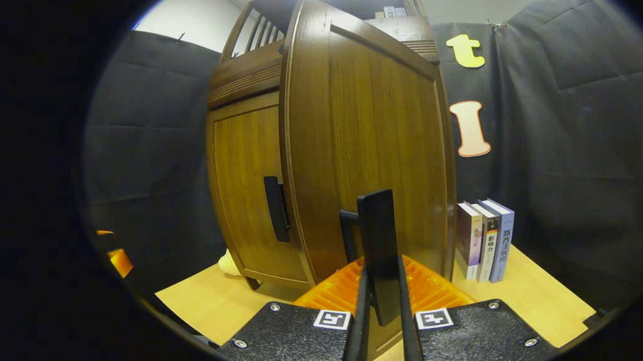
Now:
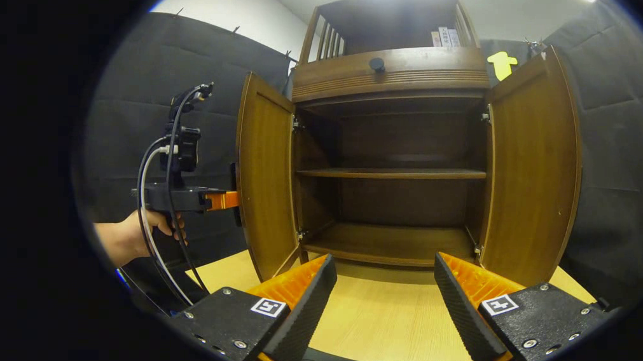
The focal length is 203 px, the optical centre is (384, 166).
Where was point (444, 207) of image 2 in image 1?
hidden
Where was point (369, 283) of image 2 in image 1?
hidden
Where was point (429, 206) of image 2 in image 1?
hidden
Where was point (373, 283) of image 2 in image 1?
hidden
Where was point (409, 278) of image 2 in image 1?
hidden
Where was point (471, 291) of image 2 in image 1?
on the gripper
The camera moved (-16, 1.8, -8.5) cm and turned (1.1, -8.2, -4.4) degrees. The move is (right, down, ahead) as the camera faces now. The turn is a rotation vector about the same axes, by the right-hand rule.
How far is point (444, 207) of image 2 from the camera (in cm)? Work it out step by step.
In image 1: hidden, so can't triangulate
Estimated depth ≈ 80.6 cm
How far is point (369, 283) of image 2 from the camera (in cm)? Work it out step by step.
In image 1: hidden, so can't triangulate
Estimated depth ≈ 52.3 cm
